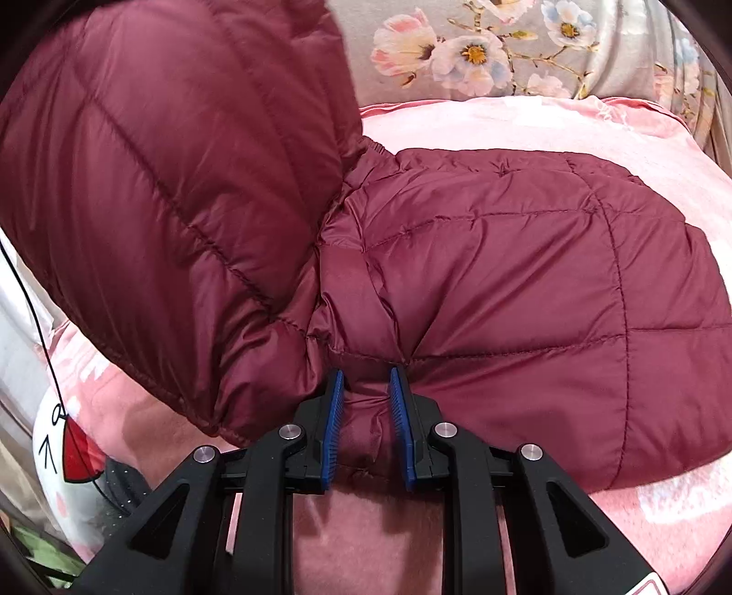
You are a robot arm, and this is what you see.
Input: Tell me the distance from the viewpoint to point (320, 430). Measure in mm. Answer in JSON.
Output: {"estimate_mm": 77}
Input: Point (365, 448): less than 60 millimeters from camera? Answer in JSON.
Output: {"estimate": false}
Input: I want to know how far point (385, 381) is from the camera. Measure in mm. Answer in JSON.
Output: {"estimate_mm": 119}
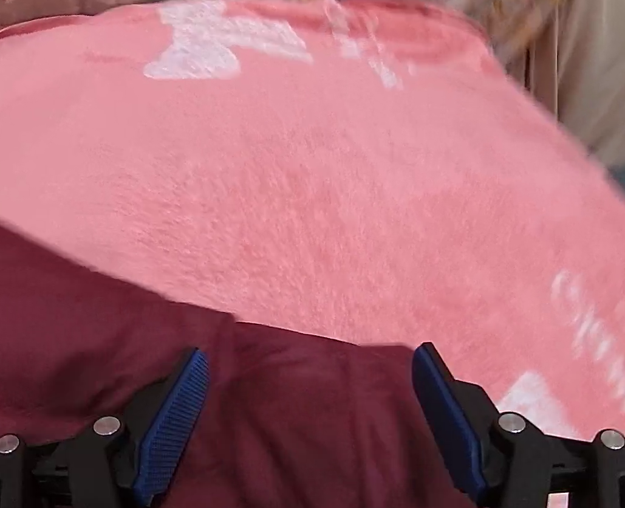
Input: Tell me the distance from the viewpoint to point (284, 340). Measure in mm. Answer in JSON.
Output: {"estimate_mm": 184}
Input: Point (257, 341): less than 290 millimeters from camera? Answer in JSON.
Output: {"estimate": true}
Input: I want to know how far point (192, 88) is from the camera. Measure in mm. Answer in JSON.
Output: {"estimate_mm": 339}
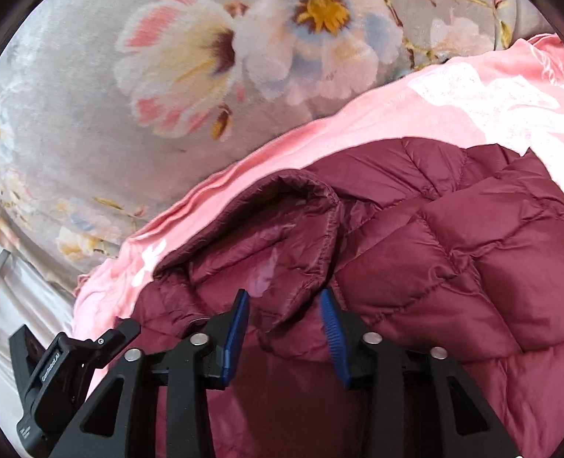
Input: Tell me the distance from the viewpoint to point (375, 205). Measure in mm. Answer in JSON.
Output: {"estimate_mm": 139}
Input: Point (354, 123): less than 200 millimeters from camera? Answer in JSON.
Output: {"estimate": false}
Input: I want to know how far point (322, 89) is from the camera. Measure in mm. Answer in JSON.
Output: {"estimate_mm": 259}
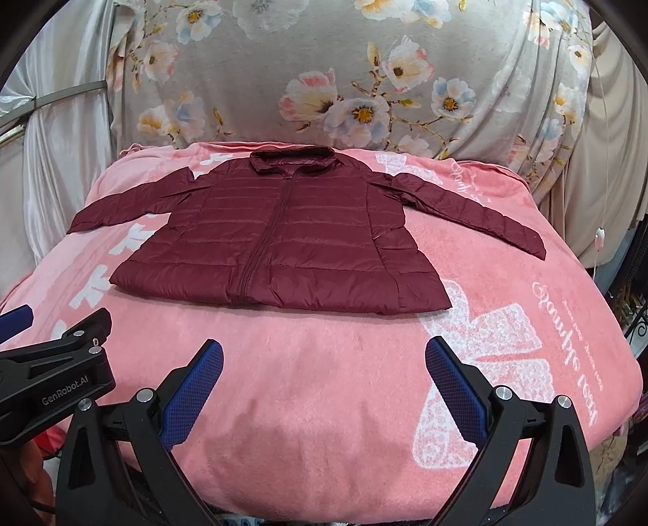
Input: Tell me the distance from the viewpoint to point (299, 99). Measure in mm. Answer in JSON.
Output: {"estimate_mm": 626}
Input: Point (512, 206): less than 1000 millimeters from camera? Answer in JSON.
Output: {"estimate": true}
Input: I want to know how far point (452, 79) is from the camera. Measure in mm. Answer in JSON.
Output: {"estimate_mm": 547}
